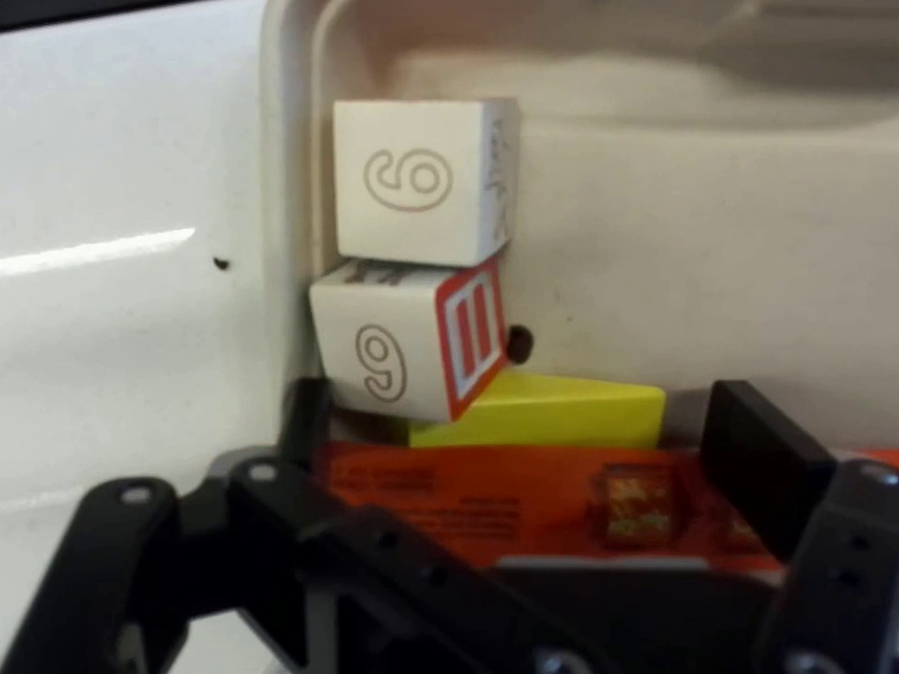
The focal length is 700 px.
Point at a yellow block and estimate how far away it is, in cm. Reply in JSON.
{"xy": [542, 413], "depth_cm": 15.7}
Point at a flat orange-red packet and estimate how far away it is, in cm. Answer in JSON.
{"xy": [456, 505], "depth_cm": 15.3}
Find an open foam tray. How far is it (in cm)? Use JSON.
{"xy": [724, 195], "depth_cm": 15.2}
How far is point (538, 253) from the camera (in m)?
0.159
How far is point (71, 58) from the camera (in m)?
0.153
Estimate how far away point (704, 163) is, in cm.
15.1
